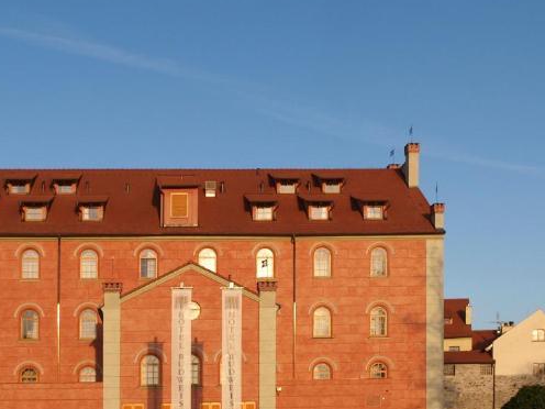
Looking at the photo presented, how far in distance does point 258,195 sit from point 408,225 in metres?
8.35

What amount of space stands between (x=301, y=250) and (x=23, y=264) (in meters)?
14.4

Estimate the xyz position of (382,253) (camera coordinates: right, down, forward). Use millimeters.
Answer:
(5838, 2586, 61111)

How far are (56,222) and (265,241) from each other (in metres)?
11.1

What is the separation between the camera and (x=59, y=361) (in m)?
59.5

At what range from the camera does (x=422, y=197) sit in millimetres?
63866

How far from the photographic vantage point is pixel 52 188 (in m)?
64.7

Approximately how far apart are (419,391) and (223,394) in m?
14.2

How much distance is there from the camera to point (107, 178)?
66165mm

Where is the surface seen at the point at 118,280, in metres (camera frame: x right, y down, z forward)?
(-7.86, 3.91, 59.73)

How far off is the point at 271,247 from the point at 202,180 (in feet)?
21.9

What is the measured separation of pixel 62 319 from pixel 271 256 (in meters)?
11.3

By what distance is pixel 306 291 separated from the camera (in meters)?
60.9

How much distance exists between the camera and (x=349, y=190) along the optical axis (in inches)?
2549

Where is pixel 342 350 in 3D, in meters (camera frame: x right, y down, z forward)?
(3.63, 7.58, 60.08)

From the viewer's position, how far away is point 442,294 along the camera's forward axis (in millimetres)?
60620

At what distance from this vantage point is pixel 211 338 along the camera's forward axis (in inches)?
2197

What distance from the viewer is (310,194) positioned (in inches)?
2509
